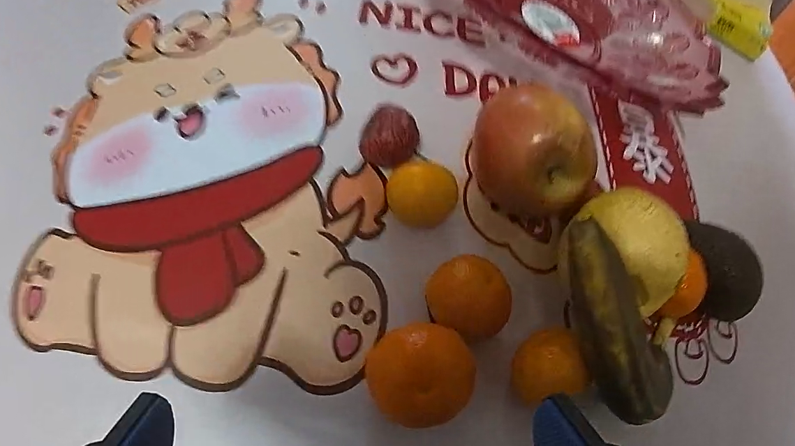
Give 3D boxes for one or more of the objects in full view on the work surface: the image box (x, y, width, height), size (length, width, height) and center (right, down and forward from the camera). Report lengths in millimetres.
red apple: [471, 84, 126, 133], [62, 47, 67], [62, -30, 212] mm
dark red fruit: [359, 104, 61, 64], [28, 28, 28], [-4, -41, 224] mm

